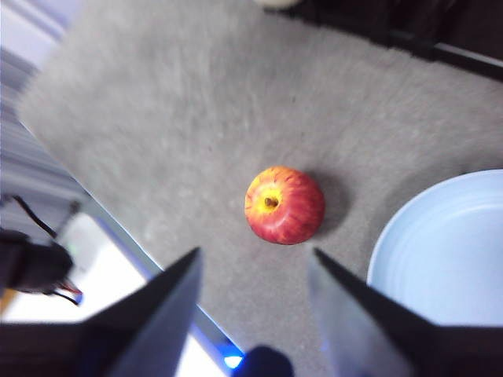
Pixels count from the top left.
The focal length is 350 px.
The blue plate at (448, 251) gets reached by a sideways scan starting at the image centre if the scan goes which way, left or right?
Right.
Rotating the image by a full turn, which half holds the blue plate at (448, 251), right or left?
Right.
